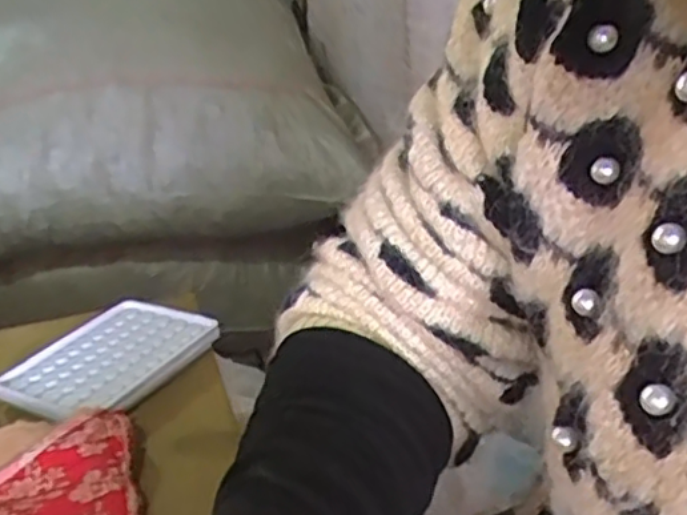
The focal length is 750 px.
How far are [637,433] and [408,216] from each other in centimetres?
13.6

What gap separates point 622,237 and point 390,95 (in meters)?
1.20

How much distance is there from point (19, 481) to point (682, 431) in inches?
13.39

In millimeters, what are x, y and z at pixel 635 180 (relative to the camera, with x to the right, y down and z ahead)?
(82, -22, 219)

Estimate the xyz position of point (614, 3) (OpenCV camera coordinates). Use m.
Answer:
(0.075, -0.071, 0.215)

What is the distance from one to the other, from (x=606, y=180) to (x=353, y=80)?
52.54 inches

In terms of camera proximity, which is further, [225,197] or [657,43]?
[225,197]

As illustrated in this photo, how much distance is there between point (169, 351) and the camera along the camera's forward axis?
51.3 centimetres

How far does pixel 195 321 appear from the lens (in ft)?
1.81

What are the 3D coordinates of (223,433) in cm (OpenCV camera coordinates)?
(-7.4, 10.7, 45.7)

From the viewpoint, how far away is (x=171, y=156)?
4.169 feet

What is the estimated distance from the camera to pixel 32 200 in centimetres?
113.7

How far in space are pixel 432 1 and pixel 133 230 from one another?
2.138 feet

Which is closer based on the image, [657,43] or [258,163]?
[657,43]

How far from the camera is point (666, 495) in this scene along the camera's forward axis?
18.6 cm

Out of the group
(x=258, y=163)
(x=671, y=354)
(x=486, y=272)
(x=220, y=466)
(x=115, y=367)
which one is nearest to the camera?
(x=671, y=354)

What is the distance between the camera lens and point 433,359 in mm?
330

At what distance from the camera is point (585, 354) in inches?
8.83

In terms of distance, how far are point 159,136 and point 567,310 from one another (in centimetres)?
111.4

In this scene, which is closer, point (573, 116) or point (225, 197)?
point (573, 116)

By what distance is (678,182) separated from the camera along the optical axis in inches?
7.77

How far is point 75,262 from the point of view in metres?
1.27

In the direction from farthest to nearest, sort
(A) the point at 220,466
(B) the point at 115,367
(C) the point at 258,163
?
1. (C) the point at 258,163
2. (B) the point at 115,367
3. (A) the point at 220,466
